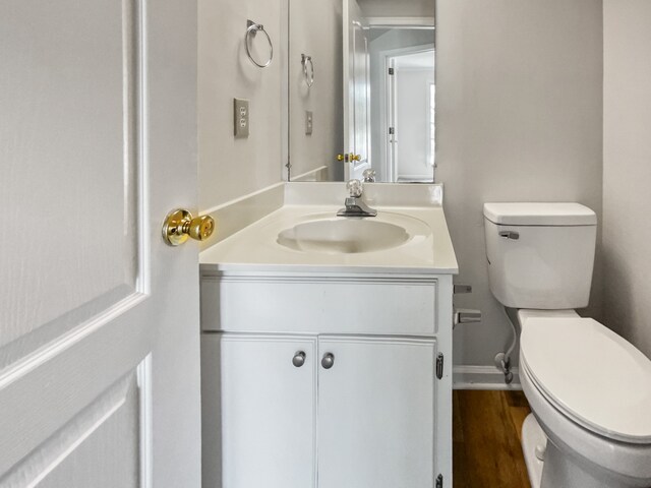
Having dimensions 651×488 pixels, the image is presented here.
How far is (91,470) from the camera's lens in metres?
0.57

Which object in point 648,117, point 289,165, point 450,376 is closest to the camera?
point 450,376

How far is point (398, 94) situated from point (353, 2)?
1.26 ft

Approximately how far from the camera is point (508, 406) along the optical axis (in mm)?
2166

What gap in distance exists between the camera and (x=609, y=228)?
212 cm

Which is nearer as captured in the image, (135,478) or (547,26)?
(135,478)

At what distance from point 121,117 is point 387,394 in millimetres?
806

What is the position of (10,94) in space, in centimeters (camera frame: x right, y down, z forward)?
(-25, -12, 44)

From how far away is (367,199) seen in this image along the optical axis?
2.10 meters

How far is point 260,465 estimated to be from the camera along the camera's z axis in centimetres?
121

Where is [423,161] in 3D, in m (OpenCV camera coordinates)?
(0.38, -0.32, 2.15)

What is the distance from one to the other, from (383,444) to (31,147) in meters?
0.96

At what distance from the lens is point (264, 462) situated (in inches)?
47.7

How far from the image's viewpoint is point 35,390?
18.6 inches

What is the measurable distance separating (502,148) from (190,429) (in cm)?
174

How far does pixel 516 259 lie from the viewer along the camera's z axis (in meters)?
1.96

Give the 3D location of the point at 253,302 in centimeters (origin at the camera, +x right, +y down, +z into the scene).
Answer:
(-15, 12, 118)

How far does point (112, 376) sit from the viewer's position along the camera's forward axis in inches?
24.0

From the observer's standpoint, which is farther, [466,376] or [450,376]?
[466,376]

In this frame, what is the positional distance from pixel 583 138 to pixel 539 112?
195 millimetres

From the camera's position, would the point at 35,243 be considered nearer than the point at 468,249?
Yes

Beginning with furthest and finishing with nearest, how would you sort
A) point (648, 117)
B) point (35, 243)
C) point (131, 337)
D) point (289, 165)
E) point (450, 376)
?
1. point (289, 165)
2. point (648, 117)
3. point (450, 376)
4. point (131, 337)
5. point (35, 243)

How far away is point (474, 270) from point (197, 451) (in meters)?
1.60
